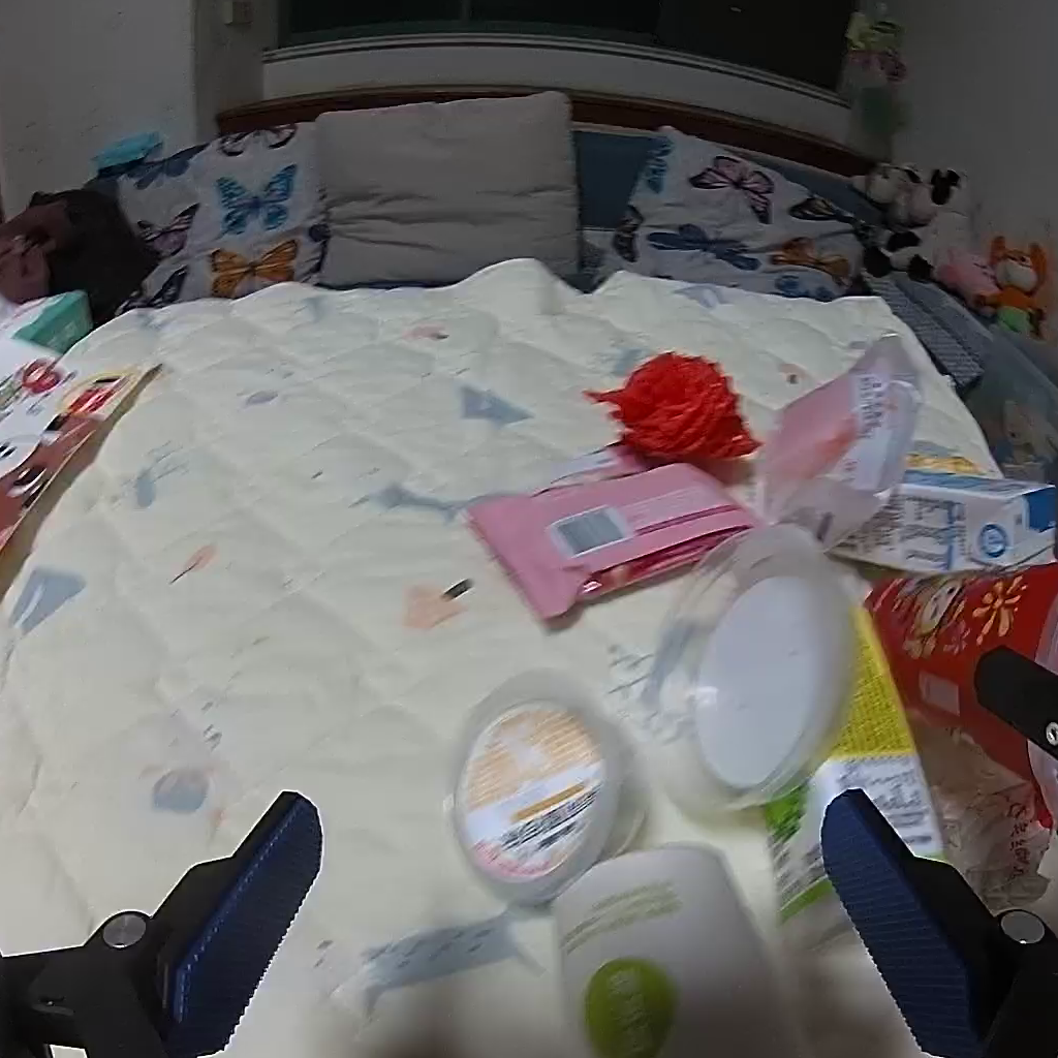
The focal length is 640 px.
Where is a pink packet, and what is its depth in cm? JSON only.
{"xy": [620, 528], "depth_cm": 26.7}
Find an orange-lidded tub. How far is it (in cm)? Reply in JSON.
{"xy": [542, 786], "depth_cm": 18.6}
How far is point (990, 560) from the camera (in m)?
0.22
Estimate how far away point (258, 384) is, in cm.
36.8
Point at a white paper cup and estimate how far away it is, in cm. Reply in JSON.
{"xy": [672, 1014], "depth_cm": 11.8}
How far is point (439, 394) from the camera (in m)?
0.37
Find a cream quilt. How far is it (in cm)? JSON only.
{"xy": [207, 559], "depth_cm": 27.1}
